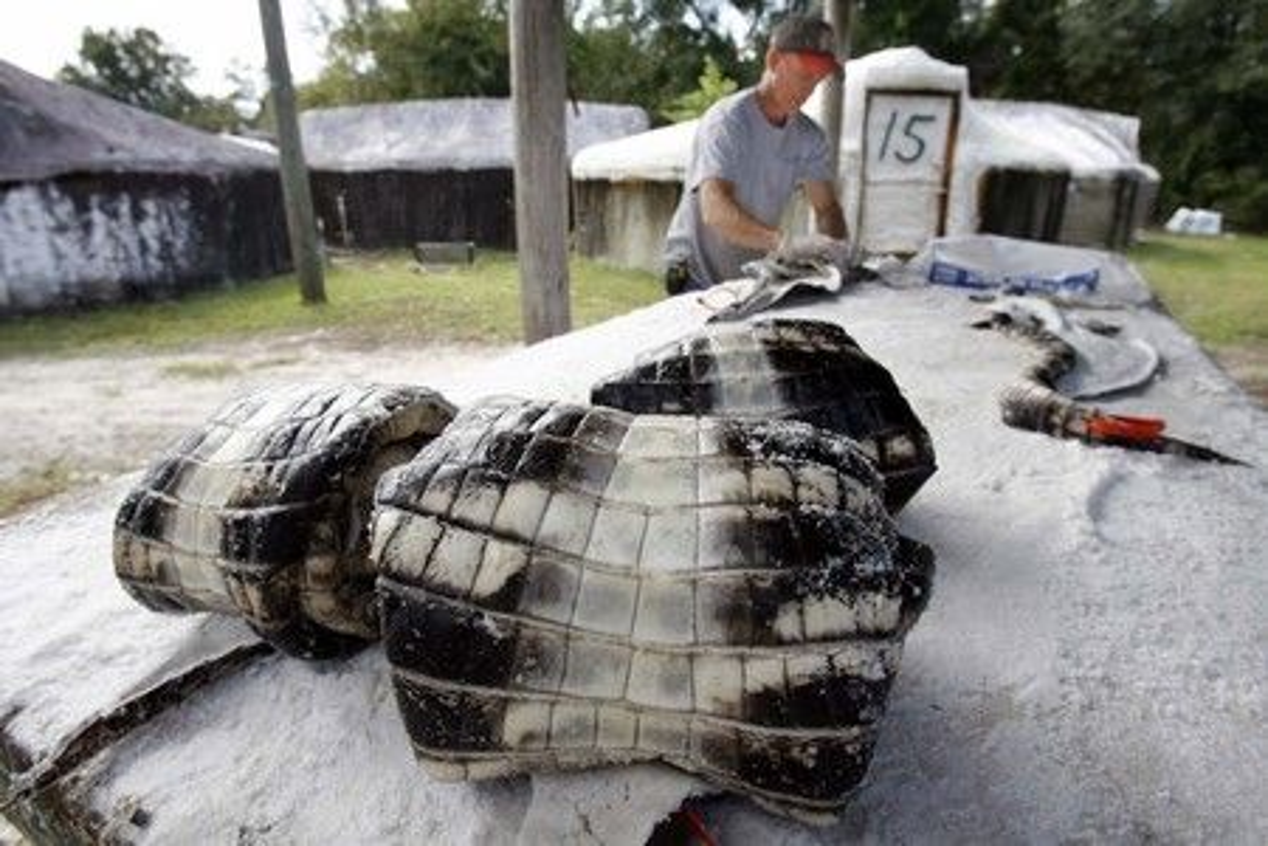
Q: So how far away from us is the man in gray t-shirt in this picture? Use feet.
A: 9.9 ft
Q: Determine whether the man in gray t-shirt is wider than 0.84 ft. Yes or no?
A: yes
